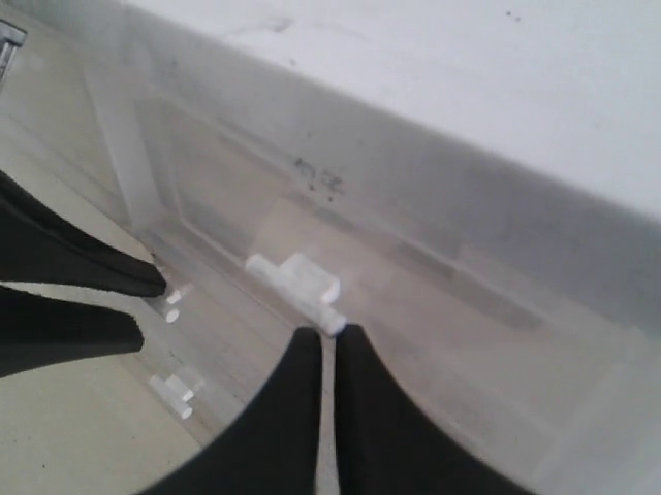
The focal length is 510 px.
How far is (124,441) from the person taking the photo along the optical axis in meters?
0.277

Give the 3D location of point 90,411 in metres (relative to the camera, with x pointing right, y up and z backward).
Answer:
(-0.134, -0.104, -0.289)

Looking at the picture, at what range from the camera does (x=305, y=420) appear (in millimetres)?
78

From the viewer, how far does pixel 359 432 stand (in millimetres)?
74

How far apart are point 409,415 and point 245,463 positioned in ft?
0.090

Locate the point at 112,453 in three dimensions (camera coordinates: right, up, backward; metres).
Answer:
(-0.115, -0.121, -0.273)

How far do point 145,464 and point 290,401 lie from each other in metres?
0.228

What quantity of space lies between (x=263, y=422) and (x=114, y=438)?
0.802 feet

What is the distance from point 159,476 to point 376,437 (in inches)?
9.27

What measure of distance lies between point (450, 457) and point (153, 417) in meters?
0.260

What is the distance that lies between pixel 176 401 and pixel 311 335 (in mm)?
220

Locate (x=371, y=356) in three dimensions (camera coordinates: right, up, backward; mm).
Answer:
(8, -25, -97)

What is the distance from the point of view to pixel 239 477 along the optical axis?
6.1 centimetres

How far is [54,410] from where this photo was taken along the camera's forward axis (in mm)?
289

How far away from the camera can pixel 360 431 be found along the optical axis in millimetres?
74

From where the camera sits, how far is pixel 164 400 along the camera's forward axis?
0.296 m

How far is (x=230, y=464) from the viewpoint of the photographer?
6.5cm

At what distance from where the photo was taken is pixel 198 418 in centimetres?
29.0
